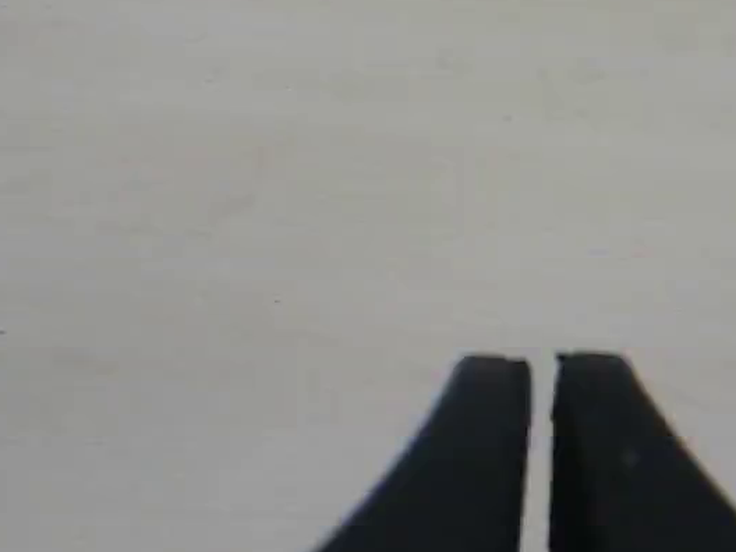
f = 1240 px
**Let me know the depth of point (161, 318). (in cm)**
36.9 cm.

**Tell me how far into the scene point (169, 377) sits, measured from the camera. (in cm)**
35.3 cm.

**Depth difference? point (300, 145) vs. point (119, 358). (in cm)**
8.4 cm.

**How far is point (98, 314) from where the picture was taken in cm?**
36.7 cm.

